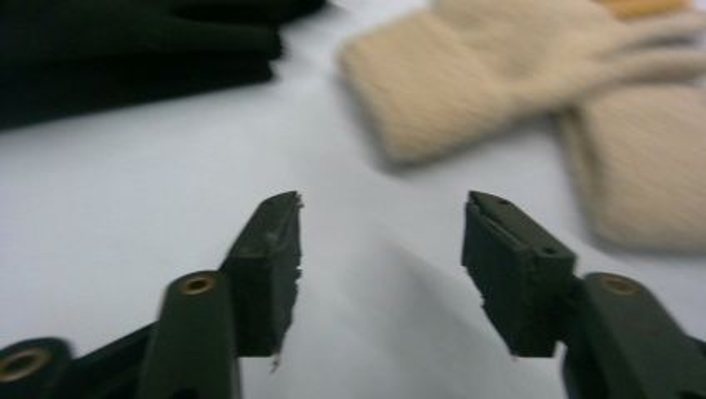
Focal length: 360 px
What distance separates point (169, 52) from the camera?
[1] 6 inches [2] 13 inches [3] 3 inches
1

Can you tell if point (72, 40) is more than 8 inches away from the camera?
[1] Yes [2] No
2

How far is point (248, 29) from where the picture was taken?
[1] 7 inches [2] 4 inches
1

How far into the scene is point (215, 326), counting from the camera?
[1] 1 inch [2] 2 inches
2

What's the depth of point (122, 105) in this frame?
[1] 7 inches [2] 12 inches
1

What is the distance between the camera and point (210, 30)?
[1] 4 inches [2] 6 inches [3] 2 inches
2

